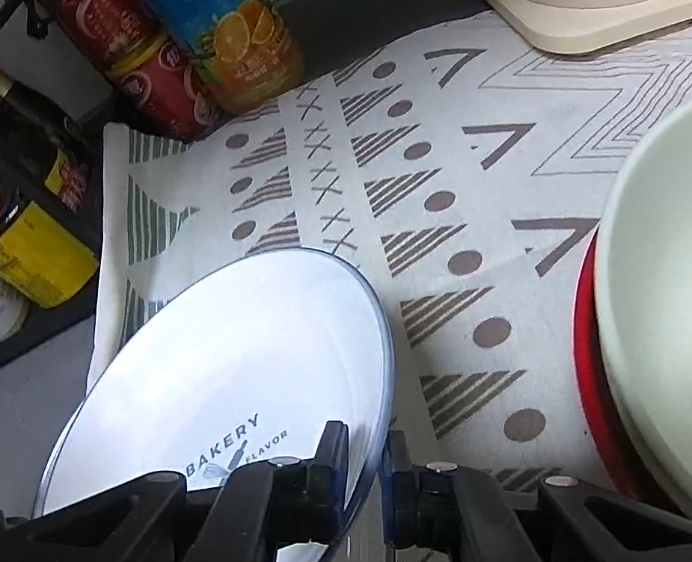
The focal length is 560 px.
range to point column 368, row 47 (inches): 16.4
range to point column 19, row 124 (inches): 13.3
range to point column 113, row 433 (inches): 8.1
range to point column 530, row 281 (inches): 10.2
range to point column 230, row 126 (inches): 17.0
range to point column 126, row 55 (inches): 15.6
